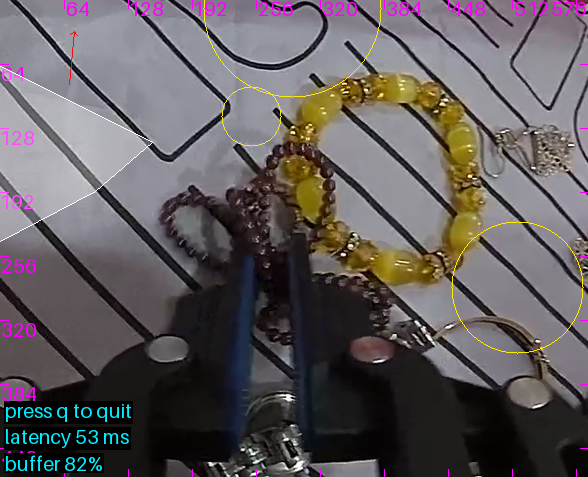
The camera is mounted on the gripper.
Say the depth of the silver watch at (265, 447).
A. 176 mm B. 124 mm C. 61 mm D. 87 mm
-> B. 124 mm
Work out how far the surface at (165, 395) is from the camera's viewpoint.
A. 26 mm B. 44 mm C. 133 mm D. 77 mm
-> D. 77 mm
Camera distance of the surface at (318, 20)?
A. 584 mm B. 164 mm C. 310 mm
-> B. 164 mm
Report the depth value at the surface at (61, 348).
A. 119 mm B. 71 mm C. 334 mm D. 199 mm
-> A. 119 mm
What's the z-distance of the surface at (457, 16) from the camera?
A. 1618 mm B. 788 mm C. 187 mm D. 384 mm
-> C. 187 mm
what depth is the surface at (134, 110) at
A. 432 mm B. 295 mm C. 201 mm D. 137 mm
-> D. 137 mm
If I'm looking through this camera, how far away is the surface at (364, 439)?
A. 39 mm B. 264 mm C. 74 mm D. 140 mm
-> C. 74 mm
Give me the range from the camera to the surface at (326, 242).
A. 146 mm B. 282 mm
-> A. 146 mm
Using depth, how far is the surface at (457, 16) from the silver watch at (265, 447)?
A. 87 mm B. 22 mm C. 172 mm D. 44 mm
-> C. 172 mm
